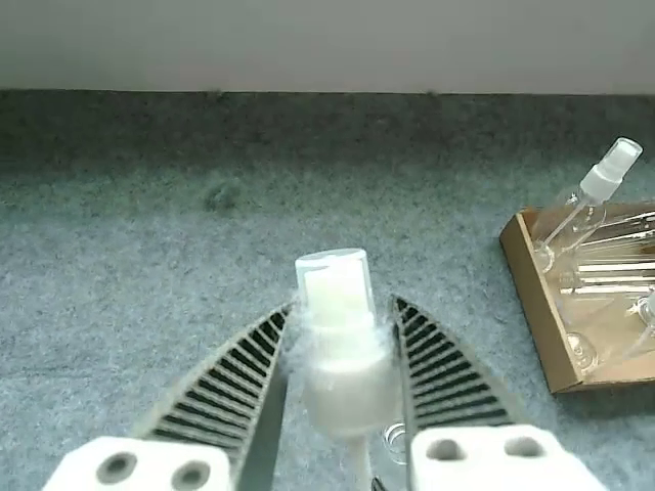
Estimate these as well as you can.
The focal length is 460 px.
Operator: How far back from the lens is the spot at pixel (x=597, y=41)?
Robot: 50.0 cm, roughly.
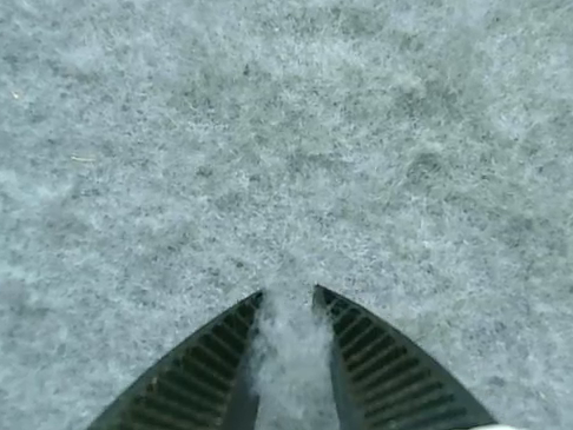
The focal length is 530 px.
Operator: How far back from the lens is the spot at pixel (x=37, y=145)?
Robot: 14.3 cm, roughly.
